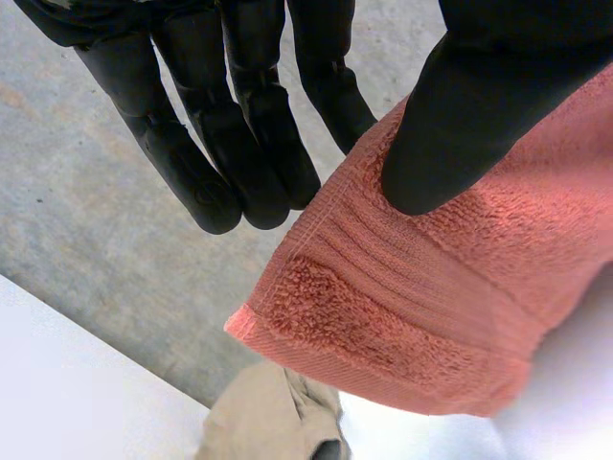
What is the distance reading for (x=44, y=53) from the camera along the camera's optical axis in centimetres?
55.4

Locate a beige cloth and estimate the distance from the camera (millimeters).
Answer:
(273, 417), 460 millimeters

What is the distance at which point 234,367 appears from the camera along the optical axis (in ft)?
2.318

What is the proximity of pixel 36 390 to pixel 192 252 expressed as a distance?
28.7 cm

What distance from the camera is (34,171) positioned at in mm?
571

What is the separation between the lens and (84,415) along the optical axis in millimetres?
469

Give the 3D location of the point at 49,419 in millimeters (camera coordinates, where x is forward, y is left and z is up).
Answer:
(430, 298, -215)

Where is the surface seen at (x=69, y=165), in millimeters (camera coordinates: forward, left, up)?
(584, 372, 106)

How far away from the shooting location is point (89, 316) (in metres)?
0.618

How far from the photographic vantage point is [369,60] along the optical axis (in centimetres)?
70.8

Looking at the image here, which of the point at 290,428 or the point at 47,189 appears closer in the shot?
the point at 290,428

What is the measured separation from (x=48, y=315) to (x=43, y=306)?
0.070 ft

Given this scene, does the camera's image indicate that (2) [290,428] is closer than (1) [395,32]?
Yes

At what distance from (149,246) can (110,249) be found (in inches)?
2.39

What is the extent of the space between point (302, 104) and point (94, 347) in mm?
532

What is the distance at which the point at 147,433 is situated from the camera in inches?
20.59

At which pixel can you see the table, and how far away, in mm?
(77, 383), 501 mm

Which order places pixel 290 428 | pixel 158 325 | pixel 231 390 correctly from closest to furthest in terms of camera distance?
pixel 290 428 < pixel 231 390 < pixel 158 325

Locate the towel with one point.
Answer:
(431, 287)

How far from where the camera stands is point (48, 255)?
0.591 metres
